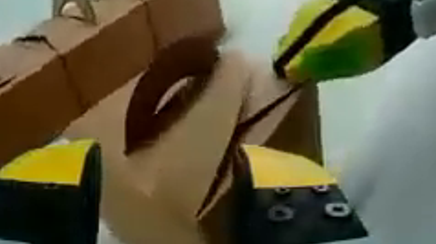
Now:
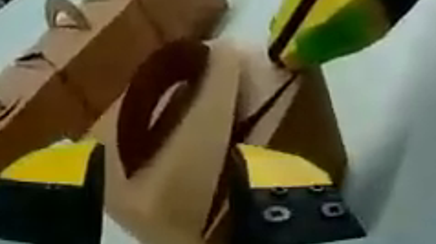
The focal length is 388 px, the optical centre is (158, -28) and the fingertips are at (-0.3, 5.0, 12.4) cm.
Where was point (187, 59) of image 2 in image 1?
[198, 59]
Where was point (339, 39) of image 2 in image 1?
[339, 62]
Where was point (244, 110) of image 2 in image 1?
[245, 113]
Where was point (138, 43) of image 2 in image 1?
[137, 46]
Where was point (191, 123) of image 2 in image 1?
[194, 116]
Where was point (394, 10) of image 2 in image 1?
[391, 46]
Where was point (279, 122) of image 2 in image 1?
[274, 128]
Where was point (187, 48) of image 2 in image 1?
[200, 49]
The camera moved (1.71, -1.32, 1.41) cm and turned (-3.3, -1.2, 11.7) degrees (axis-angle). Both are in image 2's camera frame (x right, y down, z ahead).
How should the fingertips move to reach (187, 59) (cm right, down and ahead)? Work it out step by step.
Match in image 1: (198, 59)
Lens distortion: small
Without the rotation = (198, 59) rotated by (3.3, 1.2, -11.7) degrees = (220, 26)
Parallax in x = 220 - 187 = 33 px
Pixels from centre = 220 - 158 = 62 px
Depth = (focal length * move right - pixels from centre * move ahead) / parallax = (388 * 1.71 - 62 * 1.41) / 33 = (663.48 - 87.42) / 33 = 576.06 / 33 = 17.5 cm
Right of the camera = (x - centre x) * depth / focal length = (187 - 158) * 17.5 / 388 = 1.3 cm
Down from the camera = (y - centre y) * depth / focal length = (59 - (-28)) * 17.5 / 388 = 3.9 cm
From the fingertips = (right, down, depth) - fingertips = (1.3, 3.9, 17.5) - (-0.3, 5.0, 12.4) = (1.6, -1.1, 5.1) cm
Is that point where the fingertips would close? no
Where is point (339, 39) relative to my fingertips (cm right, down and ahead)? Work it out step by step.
Match in image 1: (339, 62)
Lens distortion: noticeable, but triangulation still works here
Without the rotation = (339, 62) rotated by (3.3, 1.2, -11.7) degrees = (360, 0)
Parallax in y = 0 - 39 = -39 px
Pixels from centre = 0 - (-28) = 28 px
Depth = (focal length * move down - pixels from centre * move ahead) / parallax = (388 * (-1.32) - 28 * 1.41) / (-39) = (-512.16 - 39.48) / (-39) = -551.64 / (-39) = 14.1 cm
Right of the camera ≈ 7.2 cm
Down from the camera ≈ 2.7 cm
From the fingertips = (right, down, depth) - fingertips = (7.2, 2.7, 14.1) - (-0.3, 5.0, 12.4) = (7.5, -2.3, 1.7) cm
Is that point where the fingertips would close? no
